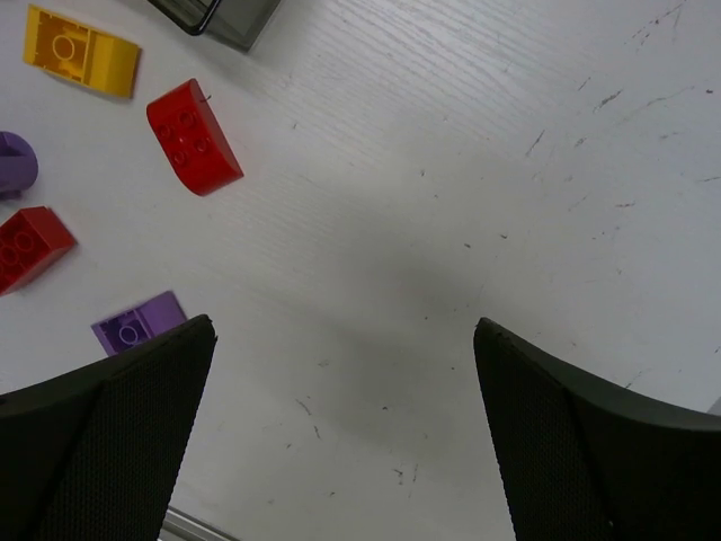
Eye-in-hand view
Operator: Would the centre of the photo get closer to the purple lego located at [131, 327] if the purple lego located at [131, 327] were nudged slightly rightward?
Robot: yes
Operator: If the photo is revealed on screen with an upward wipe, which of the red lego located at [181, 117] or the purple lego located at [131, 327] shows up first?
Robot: the purple lego
